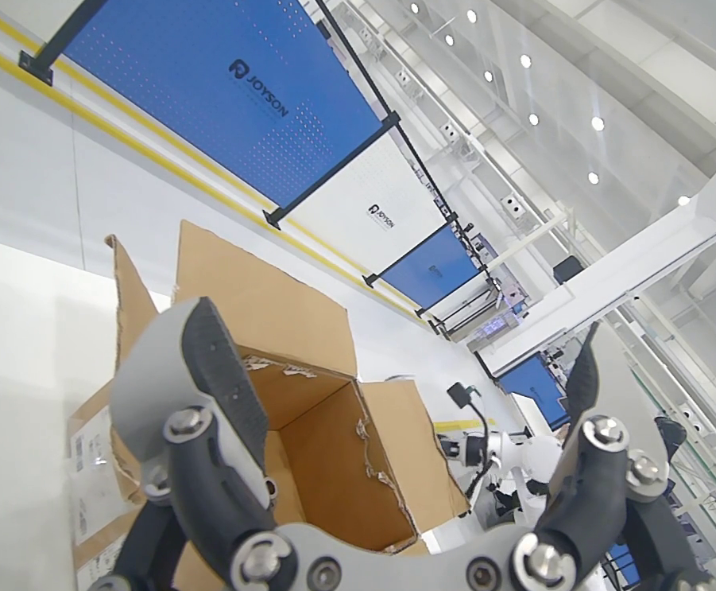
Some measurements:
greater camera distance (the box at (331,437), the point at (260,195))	The point at (260,195)
